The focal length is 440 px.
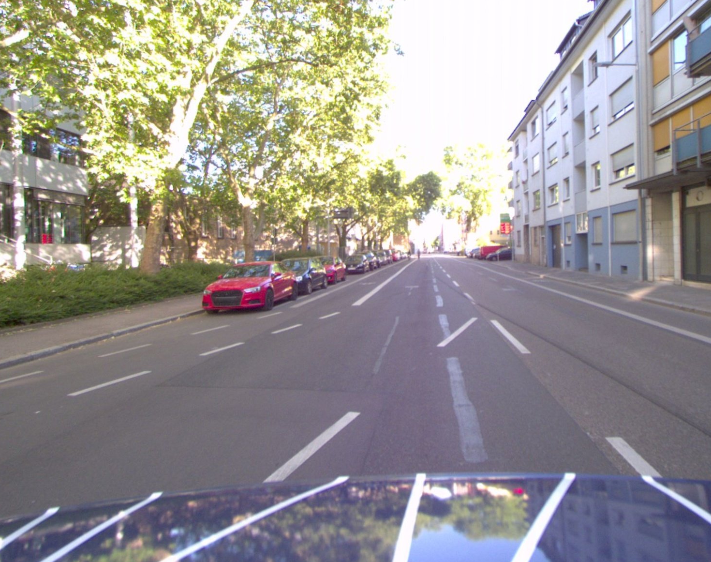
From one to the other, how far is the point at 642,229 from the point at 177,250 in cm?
4076

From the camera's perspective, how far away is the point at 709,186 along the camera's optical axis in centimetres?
1162

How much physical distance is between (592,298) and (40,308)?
15.1 meters

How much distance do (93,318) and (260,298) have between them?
4156 mm

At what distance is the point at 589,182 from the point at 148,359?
71.2ft

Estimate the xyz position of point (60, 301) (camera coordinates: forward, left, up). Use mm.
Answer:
(12117, 6994, -430)

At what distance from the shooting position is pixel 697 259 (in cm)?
1265

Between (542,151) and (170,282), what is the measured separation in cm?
2672

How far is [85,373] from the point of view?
25.1ft

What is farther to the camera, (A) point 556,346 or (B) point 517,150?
(B) point 517,150

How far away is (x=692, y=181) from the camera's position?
1254 centimetres

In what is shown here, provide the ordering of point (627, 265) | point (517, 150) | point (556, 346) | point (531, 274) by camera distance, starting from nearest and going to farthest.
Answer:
point (556, 346) → point (627, 265) → point (531, 274) → point (517, 150)

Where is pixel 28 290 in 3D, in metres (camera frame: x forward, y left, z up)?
(12.39, 7.87, -0.16)

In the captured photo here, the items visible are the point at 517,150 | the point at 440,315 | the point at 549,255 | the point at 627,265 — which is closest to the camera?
the point at 440,315

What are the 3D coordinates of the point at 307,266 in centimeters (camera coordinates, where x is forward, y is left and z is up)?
(1929, 177, 67)

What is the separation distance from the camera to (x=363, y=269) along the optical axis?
32.0m

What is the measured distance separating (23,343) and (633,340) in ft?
38.6

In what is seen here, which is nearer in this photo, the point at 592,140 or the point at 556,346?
the point at 556,346

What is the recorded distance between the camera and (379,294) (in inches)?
671

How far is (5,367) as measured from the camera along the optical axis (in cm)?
815

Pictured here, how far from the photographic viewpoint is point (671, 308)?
1045 centimetres

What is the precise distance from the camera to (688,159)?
1068 centimetres

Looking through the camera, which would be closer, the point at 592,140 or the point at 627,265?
the point at 627,265
